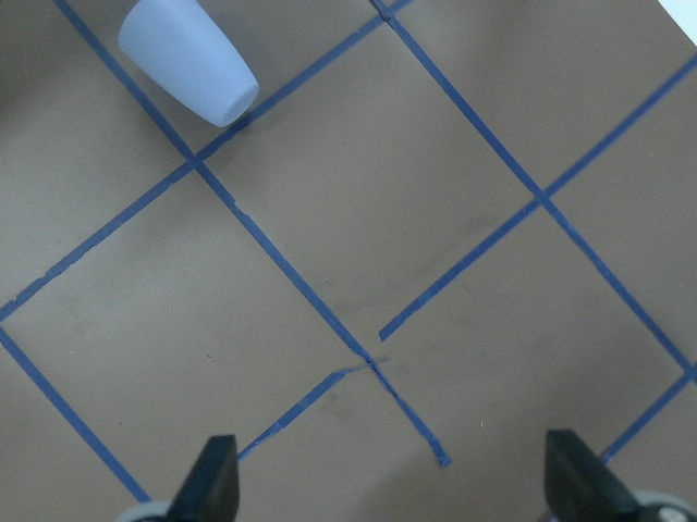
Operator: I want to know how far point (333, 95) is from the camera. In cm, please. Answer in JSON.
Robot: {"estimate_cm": 49.8}
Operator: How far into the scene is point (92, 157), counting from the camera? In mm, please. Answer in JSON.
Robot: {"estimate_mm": 479}
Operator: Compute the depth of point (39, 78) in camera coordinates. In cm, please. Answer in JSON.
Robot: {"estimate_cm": 47.8}
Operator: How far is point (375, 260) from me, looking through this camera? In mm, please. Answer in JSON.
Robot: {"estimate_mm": 494}
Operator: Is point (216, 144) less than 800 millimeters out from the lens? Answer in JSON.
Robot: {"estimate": true}
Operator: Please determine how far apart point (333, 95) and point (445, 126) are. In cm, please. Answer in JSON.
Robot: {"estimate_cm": 11.5}
